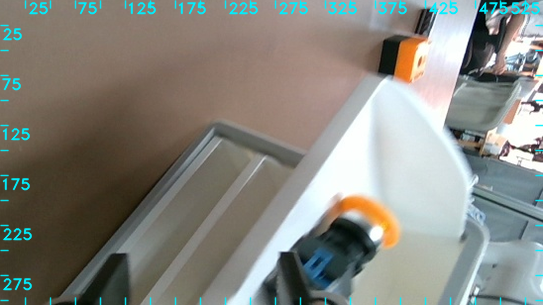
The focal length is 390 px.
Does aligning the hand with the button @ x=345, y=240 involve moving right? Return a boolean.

true

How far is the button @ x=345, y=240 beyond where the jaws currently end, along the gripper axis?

roughly 3.6 inches

